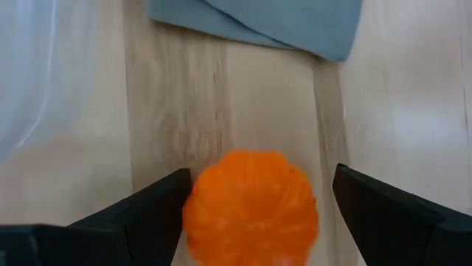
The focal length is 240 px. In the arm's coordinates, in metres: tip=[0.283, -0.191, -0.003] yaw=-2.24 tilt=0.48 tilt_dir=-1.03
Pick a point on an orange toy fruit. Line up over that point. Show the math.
Orange toy fruit: pixel (251, 213)
Going straight down, the gripper lands at: (260, 177)
Offset right in the picture: about -0.010 m
Offset up in the picture: about -0.010 m
Picture right, in the arm's axes = (cos(yaw), sin(yaw)) = (cos(-2.24), sin(-2.24)) = (-0.620, -0.784)
Picture up, in the arm's axes = (-sin(yaw), cos(yaw)) = (0.784, -0.620)
Move = offset right * picture right + offset up * picture up = -0.010 * (-0.620, -0.784) + (-0.010) * (0.784, -0.620) = (-0.002, 0.014) m
Goal = tip + move = (0.283, -0.191) + (-0.002, 0.014) = (0.281, -0.177) m
Length of the move = sqrt((-0.002)^2 + 0.014^2) = 0.014 m
Lined up to begin with (within 0.02 m)? 0.014 < 0.02, so yes
